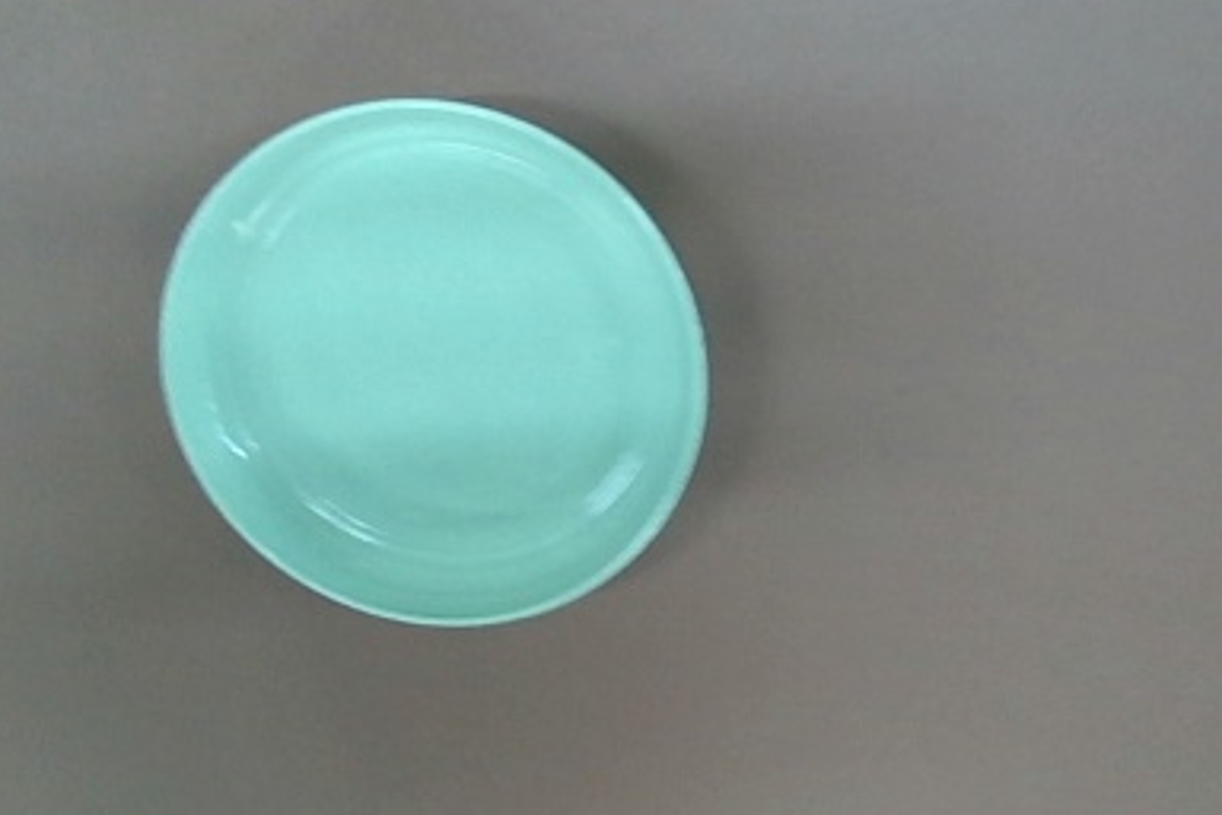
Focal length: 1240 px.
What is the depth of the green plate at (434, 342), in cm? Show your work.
Physical size ≈ 19.9 cm
Edges: (163, 361), (704, 361)
Apparent size = 704 − 163 = 541 px
Distance from the camera = focal length × physical size ÷ apparent size = 1240 × 19.9 ÷ 541 = 45.6 cm
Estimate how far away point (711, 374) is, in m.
0.471
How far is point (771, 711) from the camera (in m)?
0.515
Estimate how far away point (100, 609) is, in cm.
50.7
